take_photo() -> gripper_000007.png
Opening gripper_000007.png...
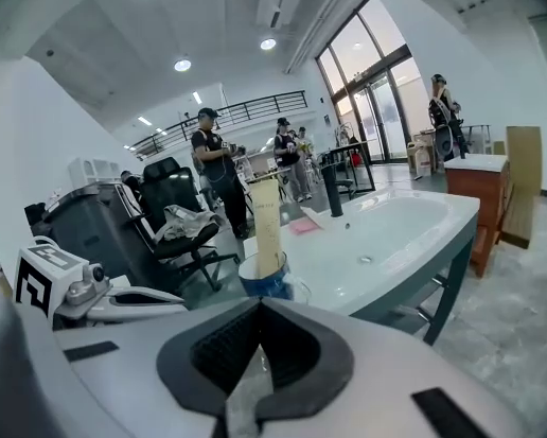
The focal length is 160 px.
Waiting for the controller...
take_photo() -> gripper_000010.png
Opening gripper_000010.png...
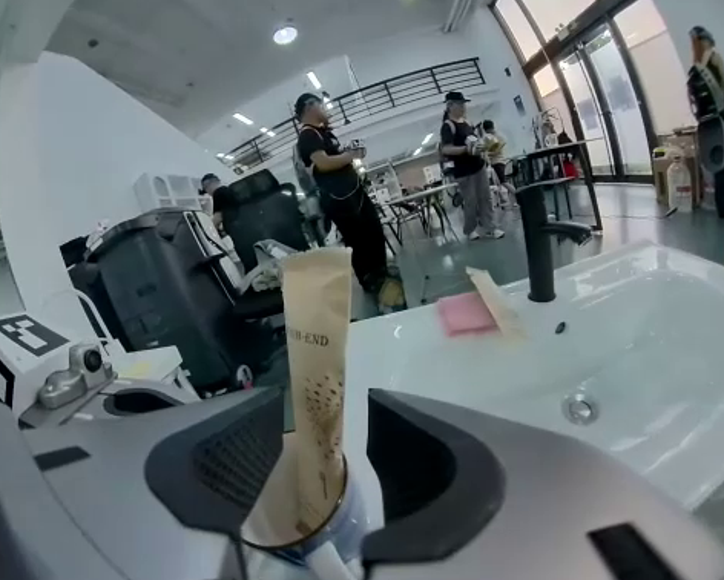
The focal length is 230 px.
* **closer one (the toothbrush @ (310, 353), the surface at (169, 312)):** the toothbrush @ (310, 353)
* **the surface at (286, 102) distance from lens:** 4.73m
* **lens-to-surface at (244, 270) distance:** 1.36m
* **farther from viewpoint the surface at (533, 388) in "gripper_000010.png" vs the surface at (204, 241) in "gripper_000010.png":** the surface at (204, 241) in "gripper_000010.png"
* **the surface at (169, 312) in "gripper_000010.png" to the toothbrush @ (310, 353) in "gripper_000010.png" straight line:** 1.14m
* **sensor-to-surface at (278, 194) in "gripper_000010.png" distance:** 1.35m
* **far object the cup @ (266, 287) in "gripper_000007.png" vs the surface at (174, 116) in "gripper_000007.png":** the surface at (174, 116) in "gripper_000007.png"
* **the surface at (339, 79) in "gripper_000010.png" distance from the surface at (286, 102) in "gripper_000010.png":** 1.50m
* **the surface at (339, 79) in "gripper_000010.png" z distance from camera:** 4.52m
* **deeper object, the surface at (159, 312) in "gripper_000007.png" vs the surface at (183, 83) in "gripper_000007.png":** the surface at (183, 83) in "gripper_000007.png"
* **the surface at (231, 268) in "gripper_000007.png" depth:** 1.37m
